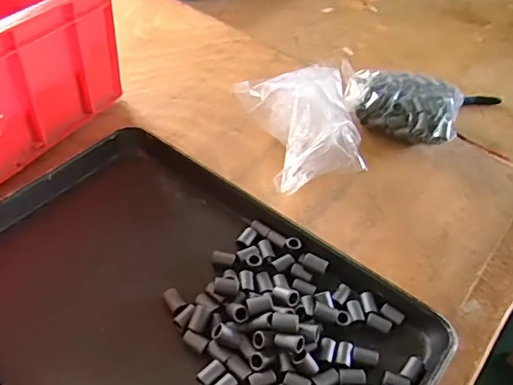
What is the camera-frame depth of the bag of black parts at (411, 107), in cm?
65.4
